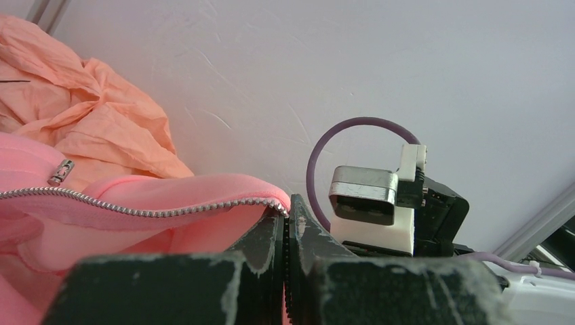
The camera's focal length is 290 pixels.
With the surface at [76, 82] as zero, what's the depth of the surface at [301, 81]? Give it in millimetres. Reply in plain English.
Answer: Roughly 111mm.
What distance separates the surface at [241, 89] from the surface at [319, 170]? Give it in millimetres. Reply in plain English.
Answer: 225mm or so.
Please compare the surface at [165, 169] and the surface at [319, 170] and say which is nearer to the camera. Reply in plain English.
Answer: That would be the surface at [165, 169].
The surface at [465, 89]: less than 270mm from camera? Answer yes or no.
Answer: no
Estimate the real-world distance between the surface at [465, 89] and the surface at [340, 26]. Give it in millimetres. Reply in plain English.
Answer: ~267mm
